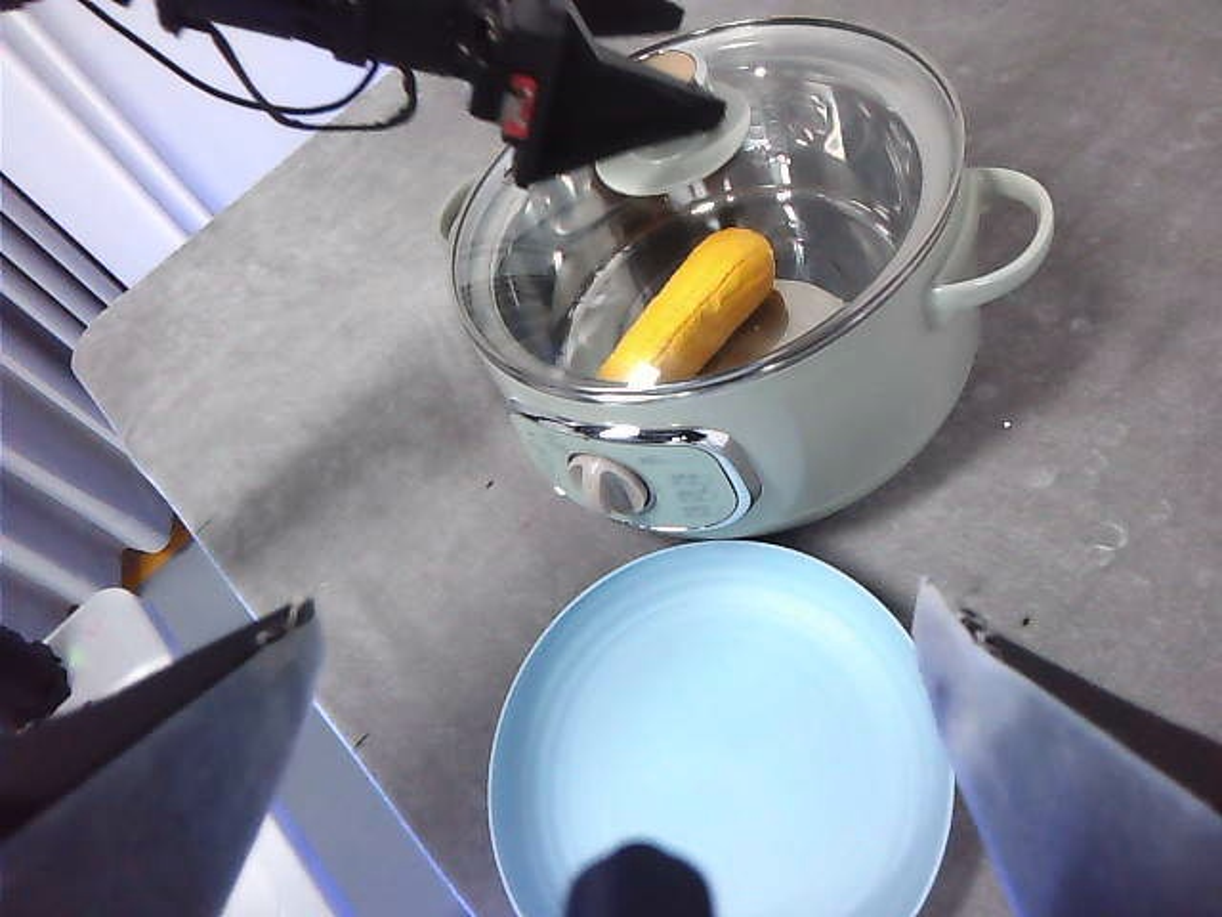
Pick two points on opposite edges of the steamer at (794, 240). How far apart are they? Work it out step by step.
True span ≈ 23.5 cm
Edge pixels: (525, 445), (961, 114)
Span in the image = √((961 - 525)² + (445 - 114)²) = 547 px
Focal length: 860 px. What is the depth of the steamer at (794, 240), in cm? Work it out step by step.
Depth = focal length · true span / span in the image = 860 · 23.5 / 547 = 36.9 cm
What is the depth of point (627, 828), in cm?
38.1
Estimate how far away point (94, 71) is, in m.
1.22
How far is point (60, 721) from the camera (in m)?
0.09
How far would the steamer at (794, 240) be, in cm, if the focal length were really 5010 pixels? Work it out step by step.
Depth = focal length · true span / span in the image = 5010 · 23.5 / 547 = 215.2 cm
